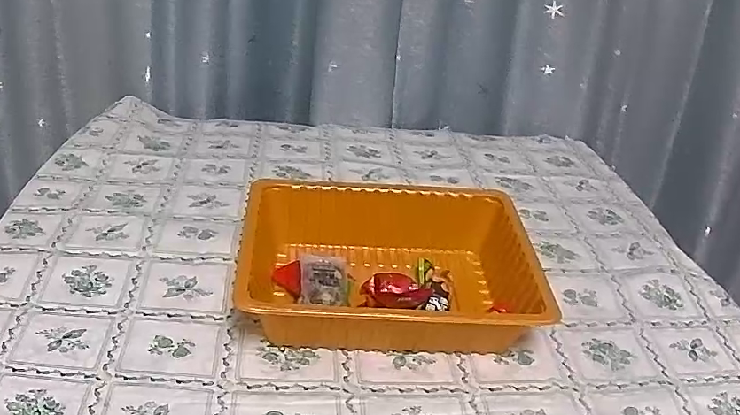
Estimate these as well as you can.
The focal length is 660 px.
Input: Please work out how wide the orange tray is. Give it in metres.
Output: 0.275 meters
